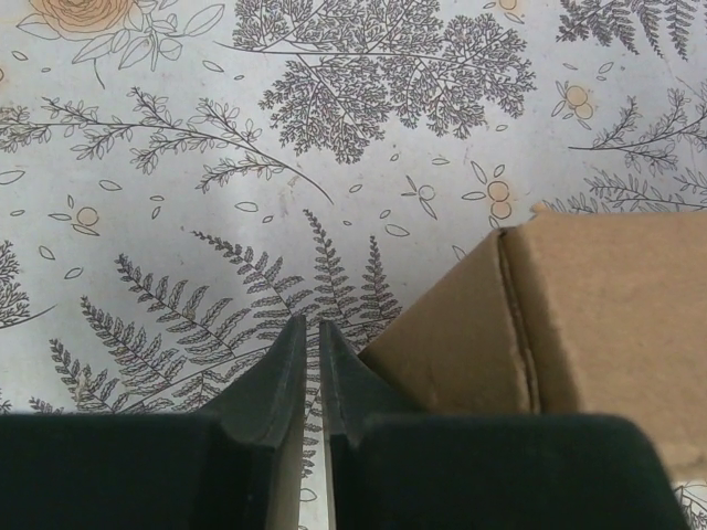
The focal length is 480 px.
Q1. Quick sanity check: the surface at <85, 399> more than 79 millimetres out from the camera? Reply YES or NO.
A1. YES

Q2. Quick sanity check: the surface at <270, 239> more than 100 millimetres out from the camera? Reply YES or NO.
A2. YES

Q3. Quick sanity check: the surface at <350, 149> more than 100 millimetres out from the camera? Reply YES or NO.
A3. YES

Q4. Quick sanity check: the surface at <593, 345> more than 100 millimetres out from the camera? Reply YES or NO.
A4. NO

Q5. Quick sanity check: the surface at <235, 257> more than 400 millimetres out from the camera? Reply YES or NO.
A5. NO

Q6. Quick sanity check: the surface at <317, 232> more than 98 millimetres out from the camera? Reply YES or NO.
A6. YES

